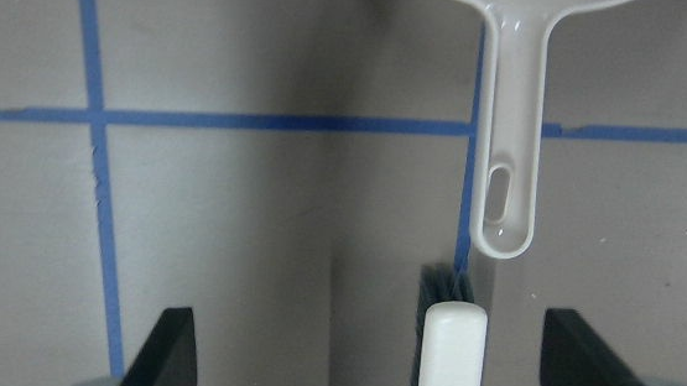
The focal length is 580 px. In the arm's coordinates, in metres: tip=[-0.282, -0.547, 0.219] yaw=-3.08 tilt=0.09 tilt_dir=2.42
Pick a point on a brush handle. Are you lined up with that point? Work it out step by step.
Brush handle: at (454, 329)
Spot straight below the gripper: (329, 154)
Error right in the image ≈ 0.070 m
Error up in the image ≈ -0.098 m
Image right, in the arm's axes = (cos(yaw), sin(yaw)) = (cos(-3.08), sin(-3.08)) = (-0.998, -0.062)
Image up, in the arm's axes = (-sin(yaw), cos(yaw)) = (0.062, -0.998)
Move = error right × image right + error up × image up = 0.070 × (-0.998, -0.062) + (-0.098) × (0.062, -0.998) = (-0.076, 0.093) m
New position = tip + move = (-0.282, -0.547) + (-0.076, 0.093) = (-0.358, -0.454) m
Length of the move = √((-0.076)² + 0.093²) = 0.120 m
Lined up (within 0.02 m)? 0.120 ≥ 0.02, so no
